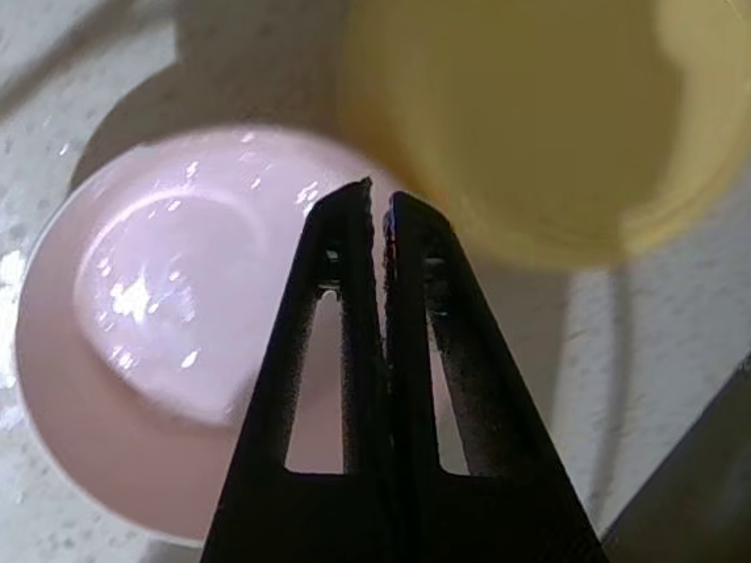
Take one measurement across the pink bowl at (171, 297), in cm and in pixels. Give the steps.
True size ≈ 10.7 cm
Opposite edges: (71, 481), (264, 128)
Apparent size = sqrt((264 - 71)^2 + (481 - 128)^2) = 402 px
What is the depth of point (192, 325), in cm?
27.1
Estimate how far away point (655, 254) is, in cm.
29.5
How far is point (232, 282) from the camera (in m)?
0.270
